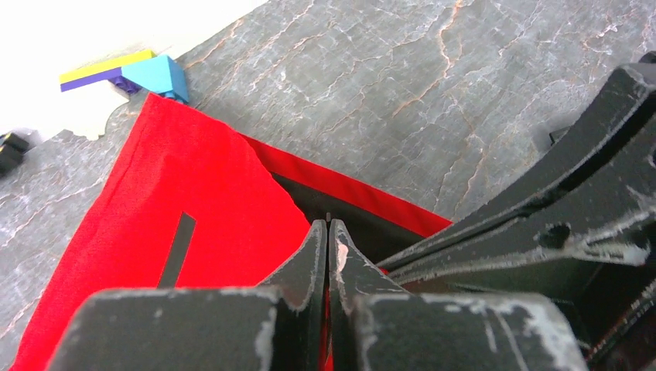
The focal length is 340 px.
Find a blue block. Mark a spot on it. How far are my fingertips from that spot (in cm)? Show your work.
Where the fingertips would meet: pixel (329, 228), depth ≈ 14.9 cm
Blue block: pixel (155, 73), depth ≈ 31.8 cm
Ahead = object depth - fingertip depth = 31.8 - 14.9 = 16.9 cm
Right of the fingertips ≈ -16.8 cm
Down from the fingertips ≈ -12.7 cm
Distance = sqrt(ahead^2 + right^2 + down^2) = sqrt(16.9^2 + (-16.8)^2 + (-12.7)^2) = 27.0 cm
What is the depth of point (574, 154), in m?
0.105
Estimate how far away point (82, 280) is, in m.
0.293
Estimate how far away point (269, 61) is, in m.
0.344
